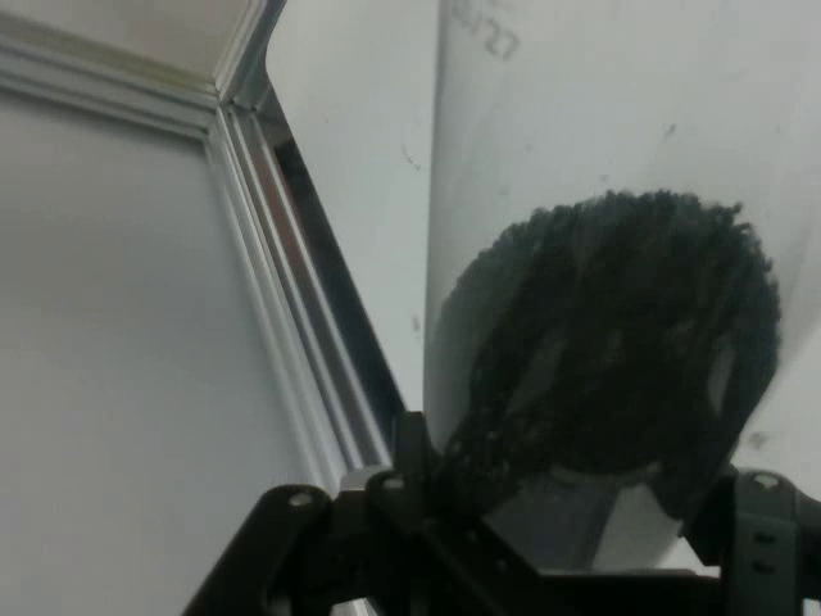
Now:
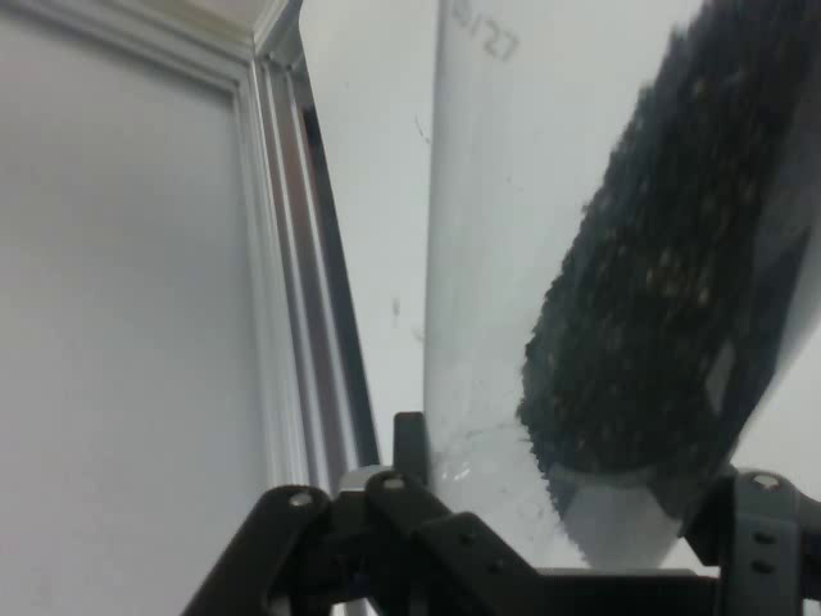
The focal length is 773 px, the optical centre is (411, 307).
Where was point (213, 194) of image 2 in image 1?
[204, 240]
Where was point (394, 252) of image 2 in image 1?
[403, 270]
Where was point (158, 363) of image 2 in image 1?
[186, 409]
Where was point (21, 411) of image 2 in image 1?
[71, 474]
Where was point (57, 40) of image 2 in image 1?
[29, 115]
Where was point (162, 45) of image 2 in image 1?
[129, 105]
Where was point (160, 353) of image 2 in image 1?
[186, 399]
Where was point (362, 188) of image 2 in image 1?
[359, 215]
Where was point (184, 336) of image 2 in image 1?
[204, 380]
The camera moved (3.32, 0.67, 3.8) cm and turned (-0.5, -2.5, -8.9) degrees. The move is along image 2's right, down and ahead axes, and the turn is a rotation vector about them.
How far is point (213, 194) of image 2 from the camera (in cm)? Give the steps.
In image 1: (204, 240)
Lens distortion: small
With the camera's turn undone = (204, 240) rotated by (0.5, 2.5, 8.9) degrees = (253, 206)
Parallax in x = 253 - 213 = 40 px
Pixels from centre = 253 - 411 = -158 px
Depth = (focal length * move right - pixels from centre * move ahead) / parallax = (773 * 3.32 - (-158) * 3.8) / 40 = (2566.36 - (-600.4)) / 40 = 3166.76 / 40 = 79.2 cm
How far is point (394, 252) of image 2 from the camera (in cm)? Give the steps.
In image 1: (403, 270)
Lens distortion: small
With the camera's turn undone = (403, 270) rotated by (0.5, 2.5, 8.9) degrees = (443, 265)
Parallax in x = 443 - 394 = 49 px
Pixels from centre = 443 - 411 = 32 px
Depth = (focal length * move right - pixels from centre * move ahead) / parallax = (773 * 3.32 - 32 * 3.8) / 49 = (2566.36 - 121.6) / 49 = 2444.76 / 49 = 49.9 cm
